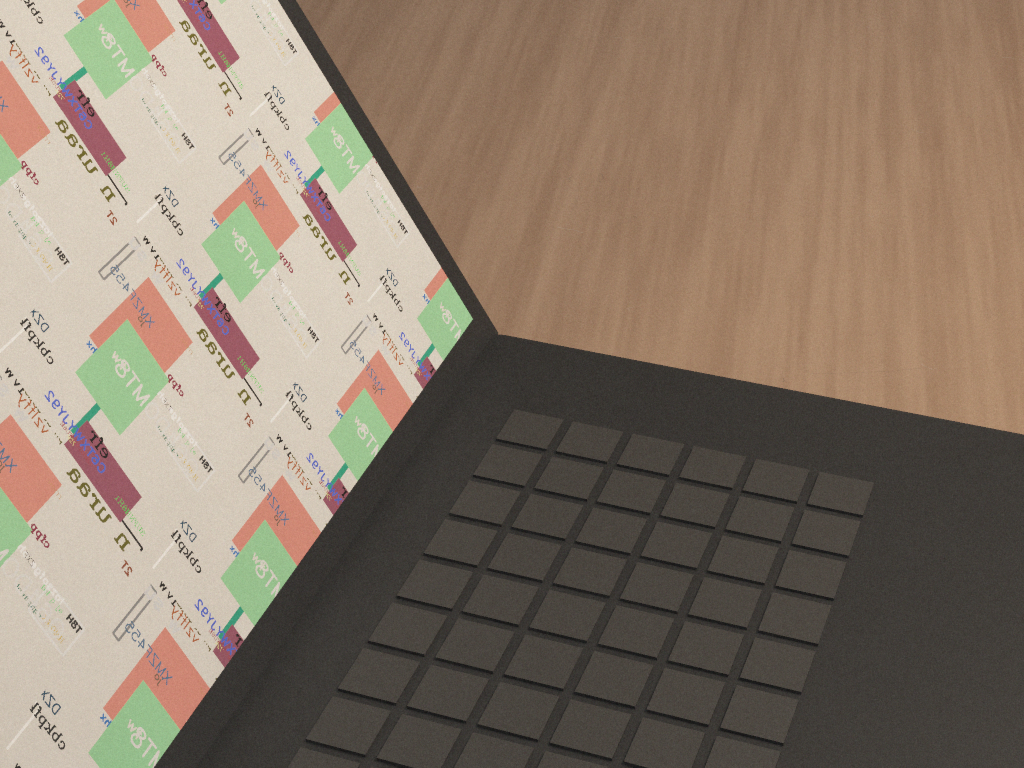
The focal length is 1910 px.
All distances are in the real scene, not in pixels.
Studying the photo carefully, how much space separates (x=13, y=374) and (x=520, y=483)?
0.162 m

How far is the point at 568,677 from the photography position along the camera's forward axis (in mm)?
487

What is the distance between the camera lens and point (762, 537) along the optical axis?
533 millimetres

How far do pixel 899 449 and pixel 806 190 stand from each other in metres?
0.182

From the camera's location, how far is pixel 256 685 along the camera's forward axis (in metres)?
0.487

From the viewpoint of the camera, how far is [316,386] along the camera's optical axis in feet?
1.772

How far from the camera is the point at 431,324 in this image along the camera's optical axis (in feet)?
1.949

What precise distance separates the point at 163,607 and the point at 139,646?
1.3 centimetres

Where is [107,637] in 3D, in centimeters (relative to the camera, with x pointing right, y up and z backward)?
(-9.6, -6.0, -45.1)

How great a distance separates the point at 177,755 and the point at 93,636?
1.46 inches

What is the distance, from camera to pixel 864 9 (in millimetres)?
863

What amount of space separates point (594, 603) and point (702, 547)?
0.126 feet

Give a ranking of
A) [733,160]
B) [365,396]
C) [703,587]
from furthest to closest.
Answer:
[733,160]
[365,396]
[703,587]

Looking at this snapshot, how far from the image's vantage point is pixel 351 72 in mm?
814

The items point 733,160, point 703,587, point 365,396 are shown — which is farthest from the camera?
point 733,160

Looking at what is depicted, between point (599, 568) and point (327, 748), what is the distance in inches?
3.78

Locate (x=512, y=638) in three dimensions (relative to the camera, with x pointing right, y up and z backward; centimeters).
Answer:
(0.0, -6.7, -50.1)

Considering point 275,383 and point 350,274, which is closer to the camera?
point 275,383

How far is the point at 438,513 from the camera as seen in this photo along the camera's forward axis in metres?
0.545

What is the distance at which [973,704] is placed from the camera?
47.9 centimetres

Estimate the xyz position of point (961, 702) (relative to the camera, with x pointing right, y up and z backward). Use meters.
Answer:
(0.113, -0.080, -0.480)

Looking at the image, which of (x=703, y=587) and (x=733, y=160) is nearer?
(x=703, y=587)
